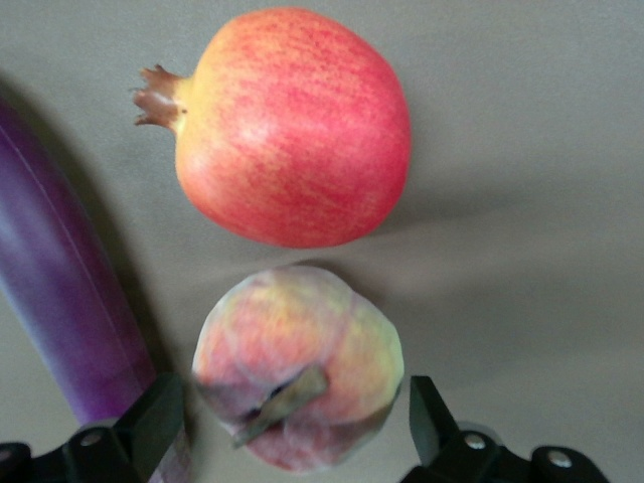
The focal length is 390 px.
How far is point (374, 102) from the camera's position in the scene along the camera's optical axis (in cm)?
10.6

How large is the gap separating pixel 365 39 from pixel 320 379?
5.29 inches

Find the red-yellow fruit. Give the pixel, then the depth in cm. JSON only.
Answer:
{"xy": [292, 127], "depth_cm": 10.0}

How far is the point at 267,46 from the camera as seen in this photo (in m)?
0.101

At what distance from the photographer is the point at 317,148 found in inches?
4.00

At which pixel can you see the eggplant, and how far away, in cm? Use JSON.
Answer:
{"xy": [60, 292], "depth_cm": 15.6}

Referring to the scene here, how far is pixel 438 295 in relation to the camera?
18.1 centimetres

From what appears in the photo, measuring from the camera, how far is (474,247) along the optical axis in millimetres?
175

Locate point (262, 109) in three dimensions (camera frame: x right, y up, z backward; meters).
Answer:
(-0.016, 0.034, -0.100)

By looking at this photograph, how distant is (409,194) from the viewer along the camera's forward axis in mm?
172

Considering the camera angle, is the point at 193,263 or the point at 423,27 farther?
the point at 193,263

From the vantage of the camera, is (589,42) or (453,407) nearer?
(589,42)

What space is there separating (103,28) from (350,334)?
0.164 metres

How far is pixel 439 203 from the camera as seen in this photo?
0.172 meters

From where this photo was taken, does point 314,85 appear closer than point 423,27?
Yes

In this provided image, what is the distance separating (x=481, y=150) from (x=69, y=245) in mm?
176

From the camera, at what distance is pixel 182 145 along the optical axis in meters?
0.112

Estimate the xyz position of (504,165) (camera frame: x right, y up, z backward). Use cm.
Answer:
(7.7, 3.3, -16.7)

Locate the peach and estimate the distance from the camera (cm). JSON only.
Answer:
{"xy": [298, 381], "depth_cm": 13.0}

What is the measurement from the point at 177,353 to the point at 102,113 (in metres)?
0.119
